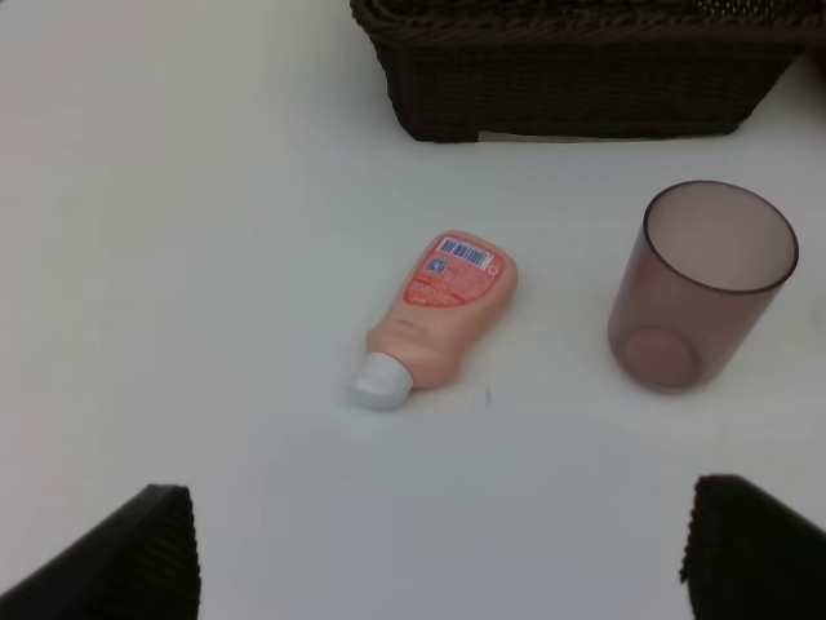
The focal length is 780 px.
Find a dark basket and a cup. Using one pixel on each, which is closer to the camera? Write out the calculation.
Dark basket: pixel (581, 66), depth ~ 47.2 cm
Cup: pixel (697, 286), depth ~ 34.6 cm
Comparison: 34.6 < 47.2
Closer: cup
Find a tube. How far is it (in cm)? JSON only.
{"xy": [439, 314], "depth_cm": 41.4}
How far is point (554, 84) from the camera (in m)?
0.486
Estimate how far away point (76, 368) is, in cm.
42.5
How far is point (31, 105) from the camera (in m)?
0.550
